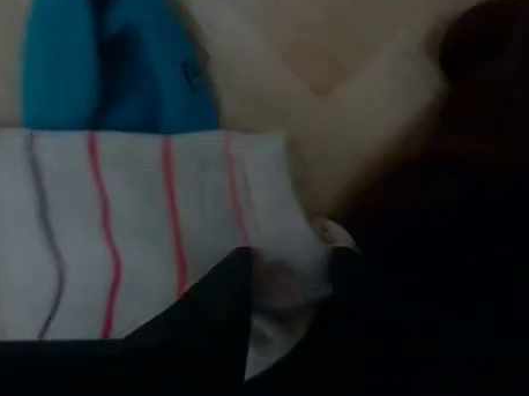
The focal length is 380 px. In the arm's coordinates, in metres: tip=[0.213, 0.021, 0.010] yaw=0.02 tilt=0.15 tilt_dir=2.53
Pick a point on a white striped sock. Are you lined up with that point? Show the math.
White striped sock: at (288, 281)
Going straight down, the gripper lands at: (293, 260)
Offset right in the picture ~ -0.001 m
Offset up in the picture ~ -0.004 m
Picture right, in the arm's axes = (cos(yaw), sin(yaw)) = (cos(0.02), sin(0.02)) = (1.000, 0.020)
Picture up, in the arm's axes = (-sin(yaw), cos(yaw)) = (-0.020, 1.000)
Move = offset right * picture right + offset up * picture up = -0.001 * (1.000, 0.020) + (-0.004) * (-0.020, 1.000) = (-0.001, -0.004) m
Target = tip + move = (0.213, 0.021) + (-0.001, -0.004) = (0.212, 0.017) m
Length of the move = sqrt((-0.001)**2 + (-0.004)**2) = 0.004 m
Lined up (within 0.02 m)? 0.004 < 0.02, so yes
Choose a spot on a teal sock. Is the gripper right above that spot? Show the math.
Teal sock: at (116, 67)
Going straight down, the gripper lands at: (293, 260)
Offset right in the picture ~ -0.051 m
Offset up in the picture ~ 0.053 m
Picture right, in the arm's axes = (cos(yaw), sin(yaw)) = (cos(0.02), sin(0.02)) = (1.000, 0.020)
Picture up, in the arm's axes = (-sin(yaw), cos(yaw)) = (-0.020, 1.000)
Move = offset right * picture right + offset up * picture up = -0.051 * (1.000, 0.020) + 0.053 * (-0.020, 1.000) = (-0.052, 0.052) m
Target = tip + move = (0.213, 0.021) + (-0.052, 0.052) = (0.161, 0.073) m
Length of the move = sqrt((-0.052)**2 + 0.052**2) = 0.074 m
Lined up (within 0.02 m)? 0.074 >= 0.02, so no
